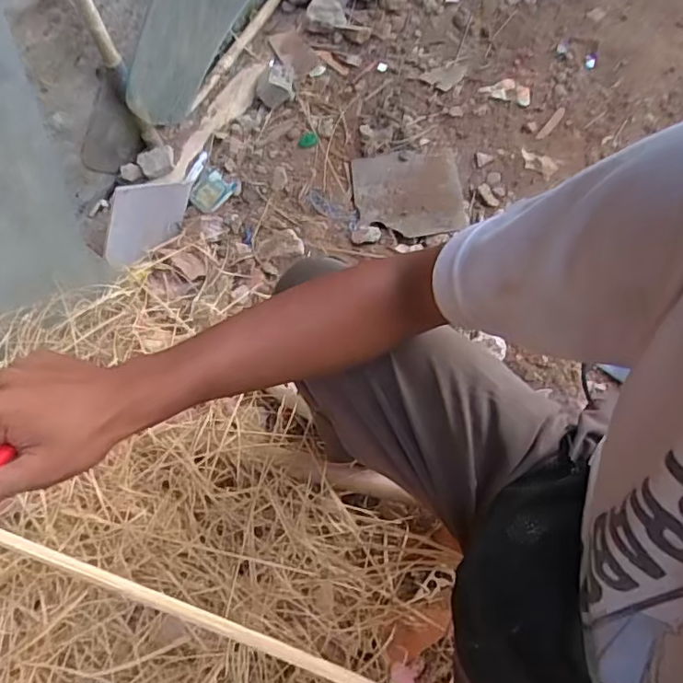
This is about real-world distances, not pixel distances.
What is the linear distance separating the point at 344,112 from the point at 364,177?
0.578ft

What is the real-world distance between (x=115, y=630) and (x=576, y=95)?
1356 millimetres

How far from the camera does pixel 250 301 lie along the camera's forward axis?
3.388 ft

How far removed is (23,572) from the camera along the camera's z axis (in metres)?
0.783

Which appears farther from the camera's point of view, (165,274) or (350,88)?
(350,88)

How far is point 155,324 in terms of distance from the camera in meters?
0.964

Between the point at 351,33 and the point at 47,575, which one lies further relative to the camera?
the point at 351,33

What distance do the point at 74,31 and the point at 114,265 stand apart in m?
0.384

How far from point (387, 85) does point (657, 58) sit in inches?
24.80

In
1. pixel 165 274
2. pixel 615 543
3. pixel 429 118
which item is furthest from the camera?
pixel 429 118

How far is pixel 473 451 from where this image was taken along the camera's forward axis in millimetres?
528

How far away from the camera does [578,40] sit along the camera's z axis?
1.335 meters

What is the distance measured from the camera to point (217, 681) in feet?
2.435

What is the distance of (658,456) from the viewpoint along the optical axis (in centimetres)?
30.7

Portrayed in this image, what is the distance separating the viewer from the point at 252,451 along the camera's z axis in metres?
0.832

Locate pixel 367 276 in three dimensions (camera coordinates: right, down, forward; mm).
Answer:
(21, -51, 445)

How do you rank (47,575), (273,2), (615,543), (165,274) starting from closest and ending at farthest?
(615,543)
(47,575)
(165,274)
(273,2)

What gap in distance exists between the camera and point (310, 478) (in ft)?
2.727

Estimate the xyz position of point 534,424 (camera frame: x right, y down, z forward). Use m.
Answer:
(0.180, 0.078, 0.531)

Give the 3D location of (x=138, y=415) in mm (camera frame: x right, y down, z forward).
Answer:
(-139, 51, 387)

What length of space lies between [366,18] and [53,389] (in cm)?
125.9

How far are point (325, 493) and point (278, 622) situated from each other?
181 mm

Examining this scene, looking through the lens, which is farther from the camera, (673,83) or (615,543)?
(673,83)
